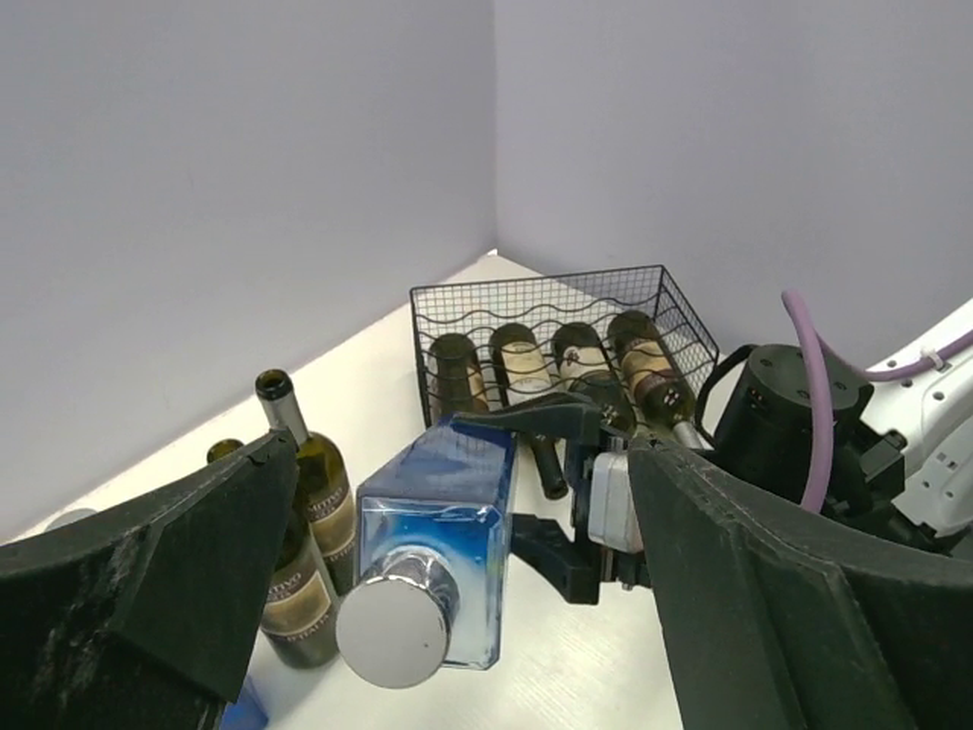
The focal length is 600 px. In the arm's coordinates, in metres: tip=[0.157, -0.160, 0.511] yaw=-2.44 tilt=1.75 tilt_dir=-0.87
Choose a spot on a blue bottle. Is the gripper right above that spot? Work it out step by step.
Blue bottle: at (423, 607)
Where the gripper would land: (474, 618)
Gap right in the picture ≈ -0.013 m
Gap up in the picture ≈ -0.014 m
Picture right, in the arm's axes = (cos(yaw), sin(yaw)) = (cos(-2.44), sin(-2.44)) = (-0.764, -0.645)
Picture up, in the arm's axes = (-sin(yaw), cos(yaw)) = (0.645, -0.764)
Move = gap right × picture right + gap up × picture up = -0.013 × (-0.764, -0.645) + (-0.014) × (0.645, -0.764) = (0.001, 0.019) m
Goal = tip + move = (0.157, -0.160) + (0.001, 0.019) = (0.158, -0.141) m
Length of the move = √(0.001² + 0.019²) = 0.019 m
Lined up (within 0.02 m)? 0.019 < 0.02, so yes
